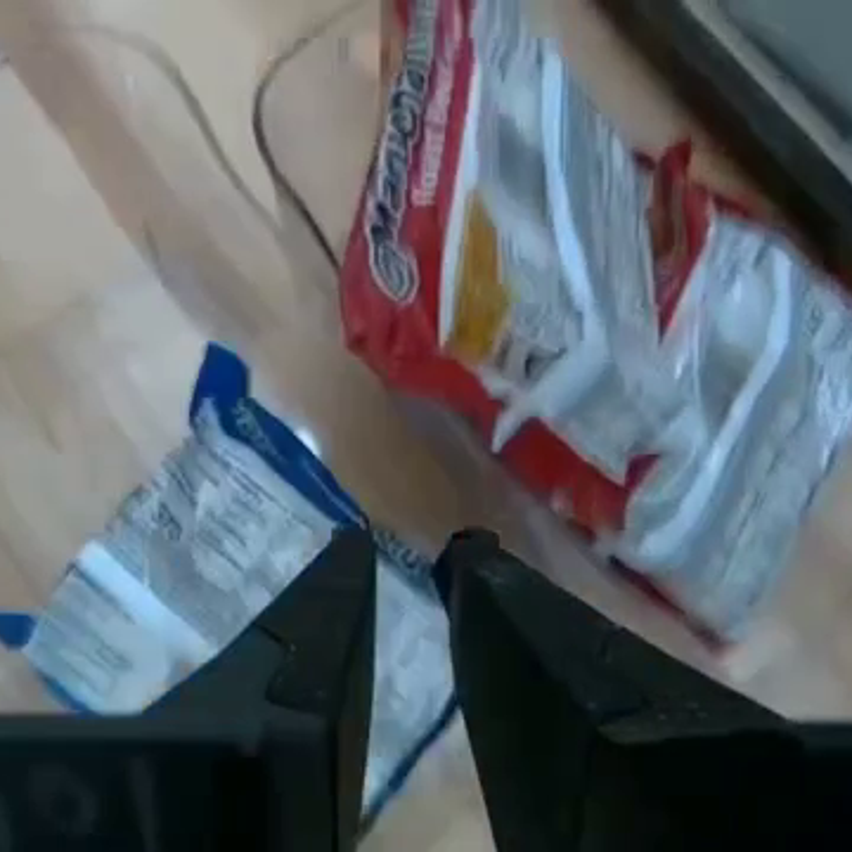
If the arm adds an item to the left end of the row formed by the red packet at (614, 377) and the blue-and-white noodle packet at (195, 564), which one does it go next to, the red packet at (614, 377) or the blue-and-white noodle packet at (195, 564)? The blue-and-white noodle packet
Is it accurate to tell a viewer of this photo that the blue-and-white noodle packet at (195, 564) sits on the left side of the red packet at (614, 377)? Yes
